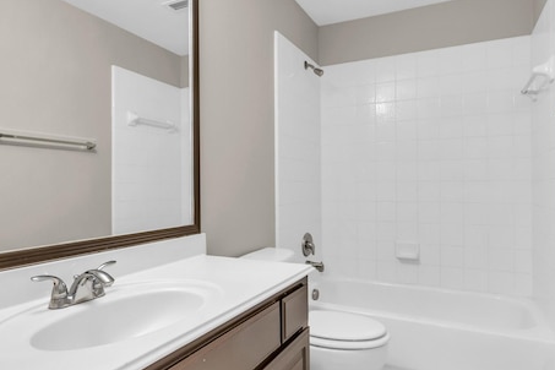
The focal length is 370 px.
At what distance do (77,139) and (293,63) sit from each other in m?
1.65

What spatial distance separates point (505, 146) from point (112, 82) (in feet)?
7.59

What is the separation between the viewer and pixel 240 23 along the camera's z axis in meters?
1.88

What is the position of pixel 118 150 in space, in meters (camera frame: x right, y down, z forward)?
(-0.52, -0.11, 1.23)

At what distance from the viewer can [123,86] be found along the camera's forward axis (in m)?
1.25

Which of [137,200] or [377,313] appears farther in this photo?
[377,313]

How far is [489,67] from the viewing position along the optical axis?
238 cm

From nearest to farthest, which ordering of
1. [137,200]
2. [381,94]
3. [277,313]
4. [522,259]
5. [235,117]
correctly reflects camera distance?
[277,313] < [137,200] < [235,117] < [522,259] < [381,94]

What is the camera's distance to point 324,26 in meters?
2.90

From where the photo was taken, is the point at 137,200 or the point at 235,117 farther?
the point at 235,117

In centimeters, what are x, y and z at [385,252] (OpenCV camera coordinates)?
(79, 50, 268)

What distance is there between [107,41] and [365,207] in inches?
81.4

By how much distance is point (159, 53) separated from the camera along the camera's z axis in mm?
1414

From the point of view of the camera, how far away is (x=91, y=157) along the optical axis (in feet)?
3.73

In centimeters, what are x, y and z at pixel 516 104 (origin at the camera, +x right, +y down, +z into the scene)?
(155, -52, 231)

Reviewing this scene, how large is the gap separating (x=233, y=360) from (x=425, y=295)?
6.43ft

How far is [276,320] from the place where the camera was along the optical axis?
1.10m

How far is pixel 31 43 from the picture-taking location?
3.24 ft

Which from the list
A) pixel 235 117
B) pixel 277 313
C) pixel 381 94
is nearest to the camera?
pixel 277 313

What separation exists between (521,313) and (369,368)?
3.90ft

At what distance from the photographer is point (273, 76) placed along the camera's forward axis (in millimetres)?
2187

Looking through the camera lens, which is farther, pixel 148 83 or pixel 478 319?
pixel 478 319

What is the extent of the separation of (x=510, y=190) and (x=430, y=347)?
1156 mm
